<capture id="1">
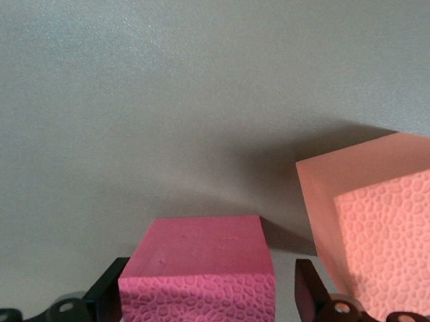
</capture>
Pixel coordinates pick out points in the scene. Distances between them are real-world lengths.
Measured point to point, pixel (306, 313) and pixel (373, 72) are 123 mm apart.
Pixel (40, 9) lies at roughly 159 mm from the camera.
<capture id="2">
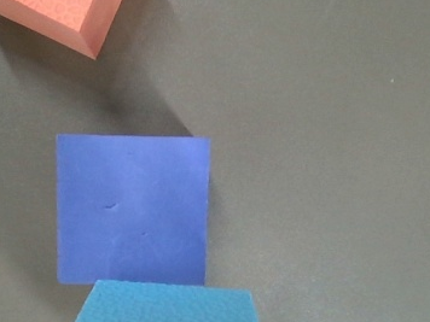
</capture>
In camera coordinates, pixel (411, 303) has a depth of 267 mm.
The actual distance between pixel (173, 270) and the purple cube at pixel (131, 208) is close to 31 mm.
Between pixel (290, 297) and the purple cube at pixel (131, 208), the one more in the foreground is the purple cube at pixel (131, 208).
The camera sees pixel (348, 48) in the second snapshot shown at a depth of 255 mm.
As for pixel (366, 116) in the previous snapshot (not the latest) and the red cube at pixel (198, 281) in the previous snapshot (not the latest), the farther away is pixel (366, 116) in the previous snapshot (not the latest).
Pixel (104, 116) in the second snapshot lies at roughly 239 mm from the camera.
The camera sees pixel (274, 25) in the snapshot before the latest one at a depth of 155 mm.
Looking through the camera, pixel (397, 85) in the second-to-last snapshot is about 157 mm away.
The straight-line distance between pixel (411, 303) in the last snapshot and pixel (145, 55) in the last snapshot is 202 mm.
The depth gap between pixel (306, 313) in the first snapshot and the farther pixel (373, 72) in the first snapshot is 29 mm.
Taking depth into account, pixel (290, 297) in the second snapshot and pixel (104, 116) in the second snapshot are 140 mm apart.
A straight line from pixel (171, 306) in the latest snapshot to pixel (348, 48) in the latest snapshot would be 171 mm long.
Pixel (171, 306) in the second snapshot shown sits 150 mm from the camera.
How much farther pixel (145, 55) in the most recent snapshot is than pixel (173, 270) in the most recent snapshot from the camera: 53 mm.
